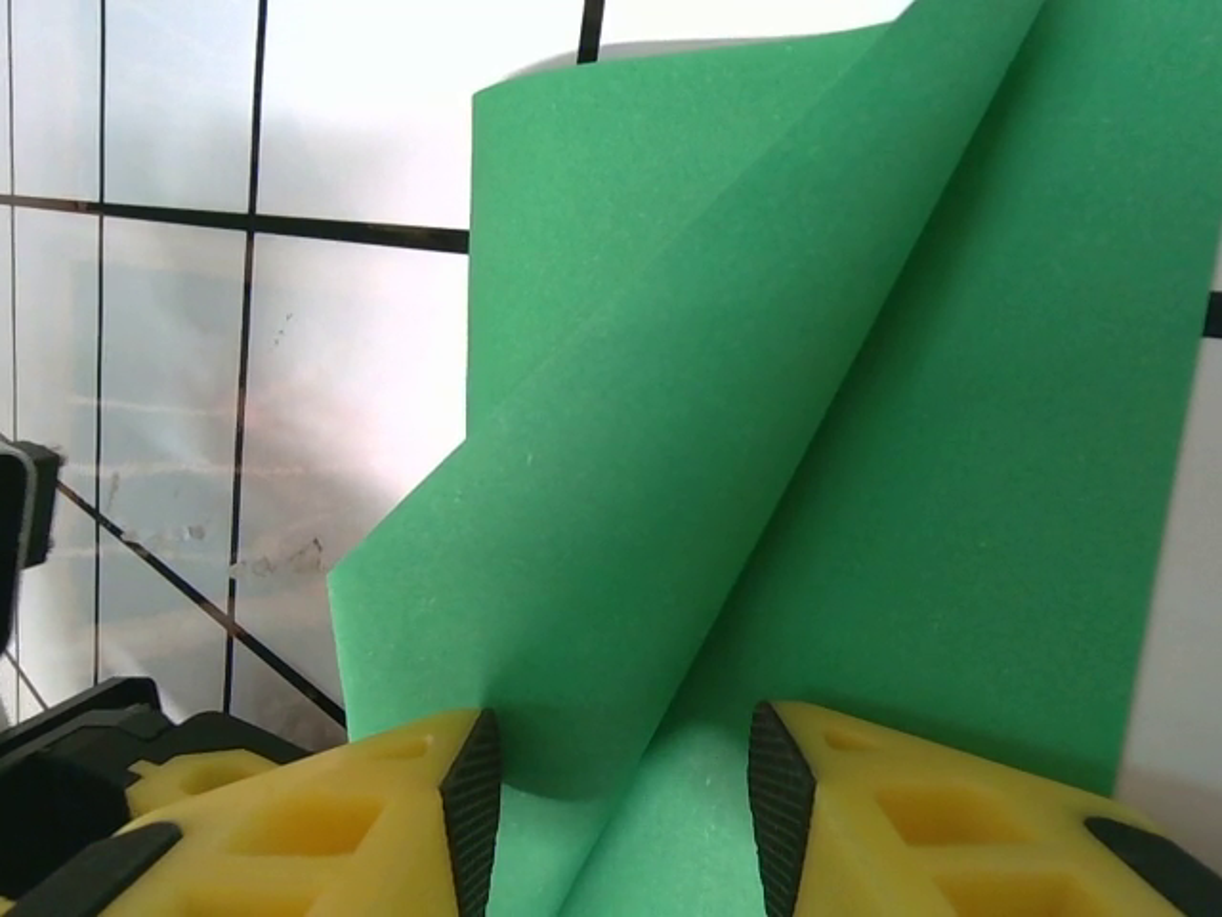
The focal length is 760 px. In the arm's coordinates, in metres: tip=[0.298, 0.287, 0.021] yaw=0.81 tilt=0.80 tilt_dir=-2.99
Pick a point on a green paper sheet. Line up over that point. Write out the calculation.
Green paper sheet: at (701, 224)
Going straight down, the gripper lands at: (669, 724)
Offset right in the image ≈ 0.011 m
Offset up in the image ≈ 0.063 m
Image right, in the arm's axes = (cos(yaw), sin(yaw)) = (cos(0.81), sin(0.81)) = (0.689, 0.724)
Image up, in the arm's axes = (-sin(yaw), cos(yaw)) = (-0.724, 0.689)
Move = offset right × image right + offset up × image up = 0.011 × (0.689, 0.724) + 0.063 × (-0.724, 0.689) = (-0.038, 0.051) m
New position = tip + move = (0.298, 0.287) + (-0.038, 0.051) = (0.260, 0.338) m
Distance to move = √((-0.038)² + 0.051²) = 0.064 m
Already lined up (within 0.02 m)? 0.064 ≥ 0.02, so no
